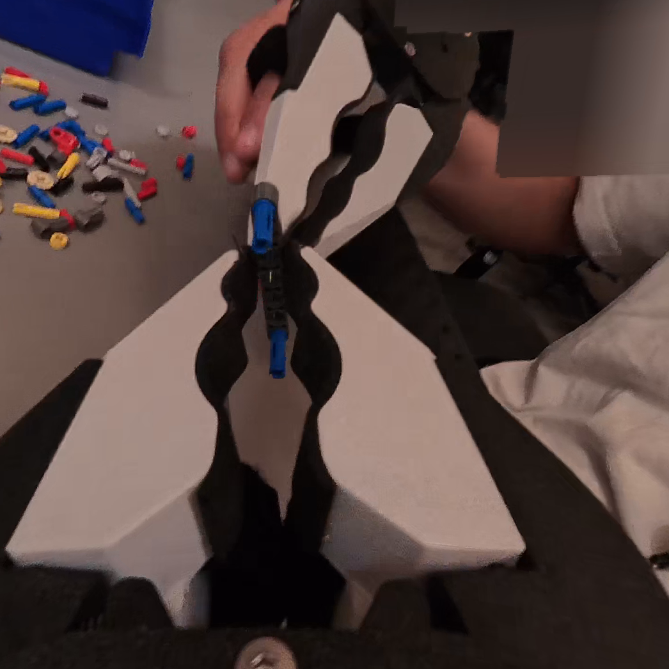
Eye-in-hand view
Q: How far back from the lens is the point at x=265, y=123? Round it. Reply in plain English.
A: The point at x=265, y=123 has a depth from the camera of 18 cm.
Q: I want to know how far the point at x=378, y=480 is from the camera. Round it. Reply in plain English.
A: From the viewpoint of this photo, the point at x=378, y=480 is 8 cm away.
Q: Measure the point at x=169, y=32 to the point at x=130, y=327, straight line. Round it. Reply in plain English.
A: The vector from the point at x=169, y=32 to the point at x=130, y=327 has a length of 37 cm.
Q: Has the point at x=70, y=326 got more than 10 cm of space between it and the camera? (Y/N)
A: Y
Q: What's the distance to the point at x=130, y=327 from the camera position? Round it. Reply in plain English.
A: The range from the camera to the point at x=130, y=327 is 23 cm.
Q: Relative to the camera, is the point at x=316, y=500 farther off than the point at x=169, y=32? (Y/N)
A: N
